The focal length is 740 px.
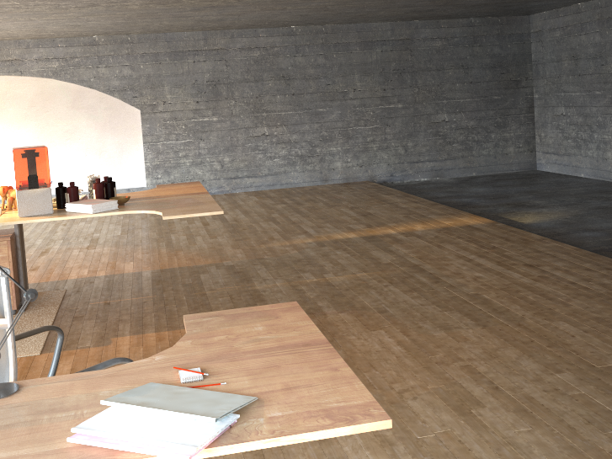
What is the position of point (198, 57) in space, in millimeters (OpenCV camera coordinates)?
(-1642, -2609, 11087)

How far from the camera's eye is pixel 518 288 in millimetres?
5223

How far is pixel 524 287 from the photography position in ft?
17.2

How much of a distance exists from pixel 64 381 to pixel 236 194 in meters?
9.40

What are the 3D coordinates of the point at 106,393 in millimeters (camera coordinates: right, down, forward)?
(-479, 391, 1828)

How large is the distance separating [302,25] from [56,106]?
395 cm

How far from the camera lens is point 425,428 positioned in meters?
3.22

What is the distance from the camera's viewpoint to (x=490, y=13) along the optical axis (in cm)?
1129

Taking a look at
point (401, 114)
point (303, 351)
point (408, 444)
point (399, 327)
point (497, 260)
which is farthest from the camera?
point (401, 114)

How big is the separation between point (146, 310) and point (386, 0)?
5303 millimetres

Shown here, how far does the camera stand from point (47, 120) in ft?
36.3

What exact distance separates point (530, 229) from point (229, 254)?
121 inches

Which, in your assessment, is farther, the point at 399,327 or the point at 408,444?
the point at 399,327

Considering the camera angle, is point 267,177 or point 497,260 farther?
point 267,177

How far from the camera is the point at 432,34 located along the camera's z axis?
38.8ft

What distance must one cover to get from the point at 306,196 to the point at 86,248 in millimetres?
3719

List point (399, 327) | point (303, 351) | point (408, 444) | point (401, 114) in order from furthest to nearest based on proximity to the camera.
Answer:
point (401, 114), point (399, 327), point (408, 444), point (303, 351)

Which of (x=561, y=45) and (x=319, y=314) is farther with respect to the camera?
(x=561, y=45)

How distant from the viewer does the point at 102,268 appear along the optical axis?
6734mm

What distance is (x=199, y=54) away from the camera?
11.1m

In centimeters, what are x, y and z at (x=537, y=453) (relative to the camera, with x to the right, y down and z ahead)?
(88, 85, 296)

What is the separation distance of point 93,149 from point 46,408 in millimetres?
10021

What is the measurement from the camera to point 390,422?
1.59 meters
